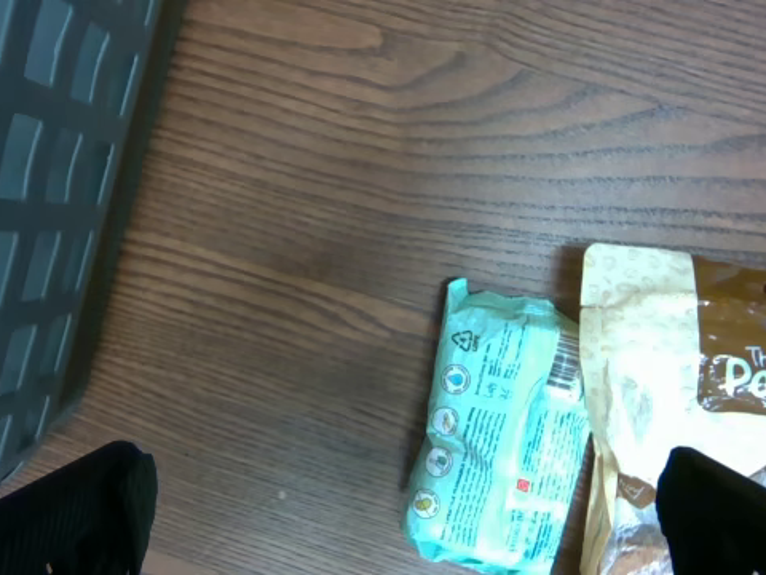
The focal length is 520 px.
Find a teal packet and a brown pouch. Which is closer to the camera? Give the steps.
Teal packet: at (498, 465), depth ~ 22.6 cm
Brown pouch: at (746, 360), depth ~ 19.7 cm
Depths: 19.7 < 22.6
Closer to the camera: brown pouch
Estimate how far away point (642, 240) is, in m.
0.24
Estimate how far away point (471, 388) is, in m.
0.23
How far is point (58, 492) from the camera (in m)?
0.07
